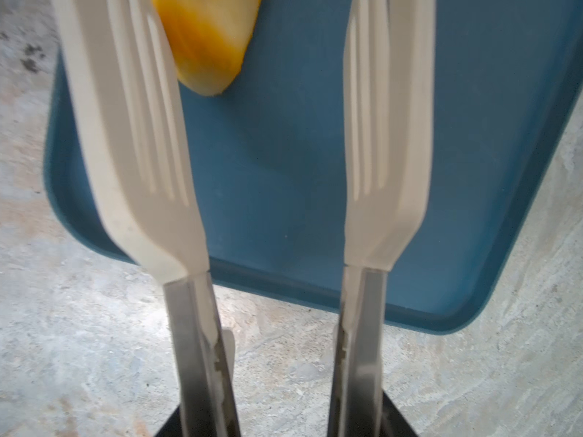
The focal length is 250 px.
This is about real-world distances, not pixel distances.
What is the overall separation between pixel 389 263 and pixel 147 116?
2.94 inches

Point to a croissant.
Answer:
[208, 45]

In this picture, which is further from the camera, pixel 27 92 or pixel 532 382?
pixel 532 382

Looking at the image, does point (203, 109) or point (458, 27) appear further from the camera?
point (458, 27)

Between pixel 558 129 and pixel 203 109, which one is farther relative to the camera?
pixel 558 129

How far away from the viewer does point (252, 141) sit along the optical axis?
13.3 centimetres

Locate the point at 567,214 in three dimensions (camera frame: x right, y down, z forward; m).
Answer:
(0.213, -0.003, 0.201)

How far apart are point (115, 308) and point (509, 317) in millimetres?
288

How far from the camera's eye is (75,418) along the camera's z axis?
5.22 inches

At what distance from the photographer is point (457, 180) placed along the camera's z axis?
0.17 m

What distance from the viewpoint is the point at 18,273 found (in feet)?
0.39

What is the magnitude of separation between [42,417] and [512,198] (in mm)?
325

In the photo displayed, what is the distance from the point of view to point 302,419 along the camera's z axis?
17.0 centimetres

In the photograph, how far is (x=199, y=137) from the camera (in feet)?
0.42

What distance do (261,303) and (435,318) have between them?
5.08 inches

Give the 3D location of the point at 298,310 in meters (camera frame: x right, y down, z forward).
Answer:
(0.004, 0.057, 0.158)

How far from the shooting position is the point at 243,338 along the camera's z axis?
0.15 metres

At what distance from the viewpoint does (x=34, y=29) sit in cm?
10.9
